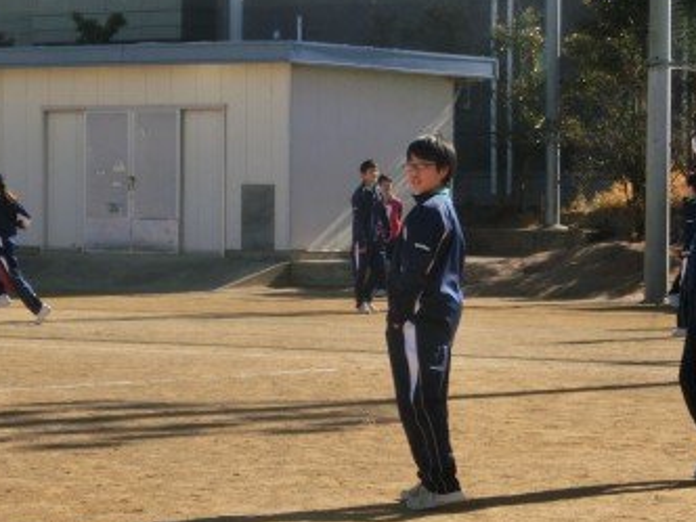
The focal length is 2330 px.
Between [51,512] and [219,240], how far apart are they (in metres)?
27.9

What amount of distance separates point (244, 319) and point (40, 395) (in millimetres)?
11506

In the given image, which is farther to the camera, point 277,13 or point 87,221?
point 277,13

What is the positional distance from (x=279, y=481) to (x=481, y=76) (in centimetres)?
3029

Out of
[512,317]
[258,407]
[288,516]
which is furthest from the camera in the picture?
[512,317]

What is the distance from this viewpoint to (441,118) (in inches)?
1656

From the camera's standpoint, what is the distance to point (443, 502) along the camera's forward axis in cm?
1147

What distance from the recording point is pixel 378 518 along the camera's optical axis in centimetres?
1116

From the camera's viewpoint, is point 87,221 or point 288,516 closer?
point 288,516

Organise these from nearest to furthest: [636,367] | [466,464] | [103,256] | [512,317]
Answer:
[466,464] < [636,367] < [512,317] < [103,256]

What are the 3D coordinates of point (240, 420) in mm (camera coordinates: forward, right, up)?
(15676, -725, -1070)

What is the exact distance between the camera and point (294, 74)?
38439mm

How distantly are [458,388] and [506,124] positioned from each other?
28.7 meters

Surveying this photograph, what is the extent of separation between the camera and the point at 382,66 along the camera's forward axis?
1567 inches

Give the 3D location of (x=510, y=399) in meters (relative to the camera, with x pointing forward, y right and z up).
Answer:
(17.39, 1.21, -1.03)

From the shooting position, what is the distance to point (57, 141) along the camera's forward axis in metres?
40.9

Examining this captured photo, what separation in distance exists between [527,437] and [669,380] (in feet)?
15.6

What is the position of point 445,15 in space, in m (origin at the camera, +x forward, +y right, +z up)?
(50.88, 2.12, 5.35)

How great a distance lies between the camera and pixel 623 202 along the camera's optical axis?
42.1 metres

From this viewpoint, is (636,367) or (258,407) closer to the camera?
(258,407)

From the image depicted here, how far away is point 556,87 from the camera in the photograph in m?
41.6

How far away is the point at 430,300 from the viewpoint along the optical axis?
11.5 meters

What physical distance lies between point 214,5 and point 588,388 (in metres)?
38.9
